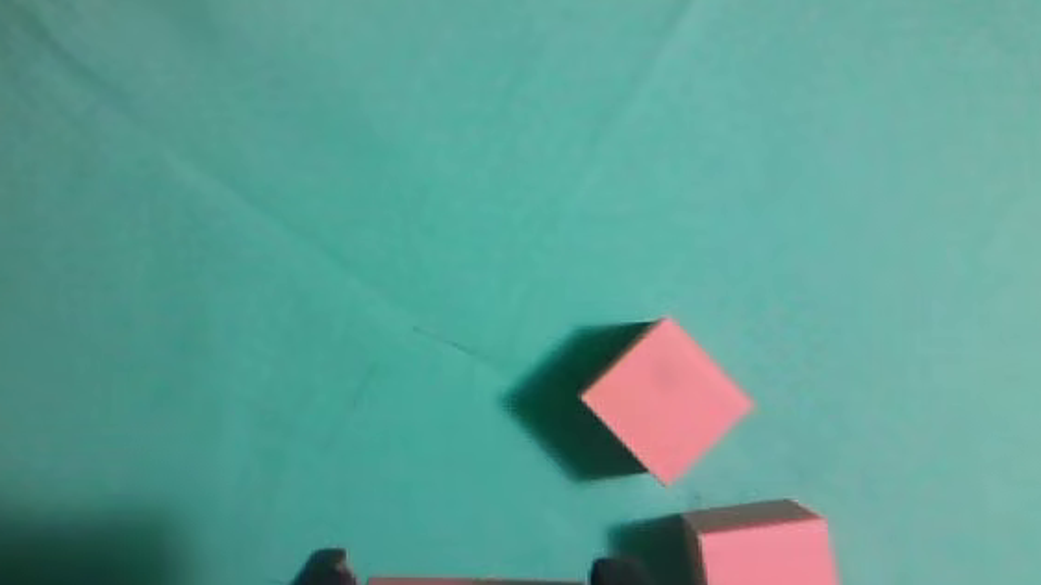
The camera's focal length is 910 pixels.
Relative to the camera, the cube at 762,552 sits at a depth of 8.8 inches.
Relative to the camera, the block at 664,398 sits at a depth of 9.0 inches.
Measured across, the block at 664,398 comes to 1.2 inches.
